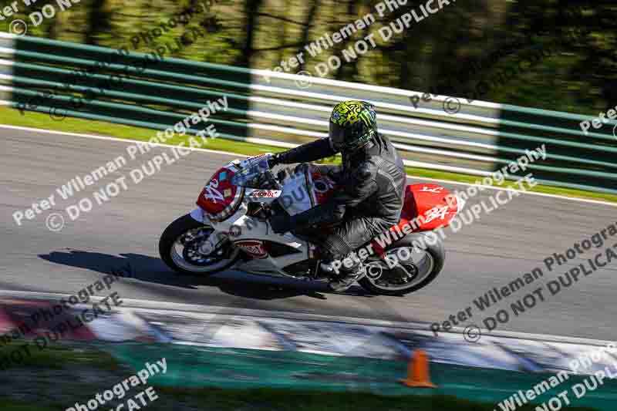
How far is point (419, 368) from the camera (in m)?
11.703
